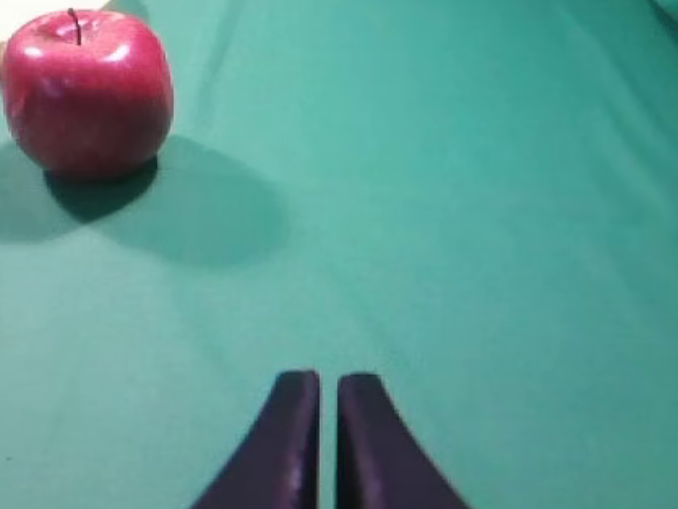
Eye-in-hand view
[request] Gust hitting the green cloth at (536, 237) on its centre-facing side: would it move left or right in the photo?
[reply] Right.
[request] What sign is the apple's horizontal offset from centre if leftward counts as positive, negative or positive?
[reply] Positive.
[request] To push the apple off the nearer of the photo's left and right edges, which side of it do I poke, left or right?
[reply] Right.
